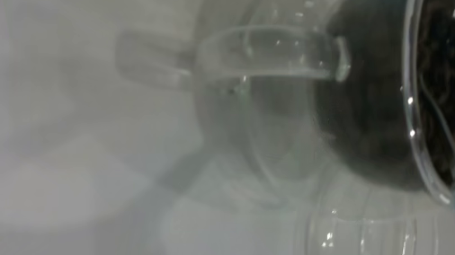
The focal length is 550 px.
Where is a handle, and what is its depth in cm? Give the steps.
Pixel: (150, 59)
Opposite edges: (116, 61), (348, 52)
Apparent size = sqrt((348 - 116)**2 + (61 - 52)**2) = 232 px
Real size ~ 7.3 cm
Distance = focal length * real size / apparent size = 550 * 7.3 / 232 = 17.3 cm
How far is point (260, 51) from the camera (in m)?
0.15
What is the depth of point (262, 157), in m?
0.22
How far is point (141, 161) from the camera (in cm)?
18.2
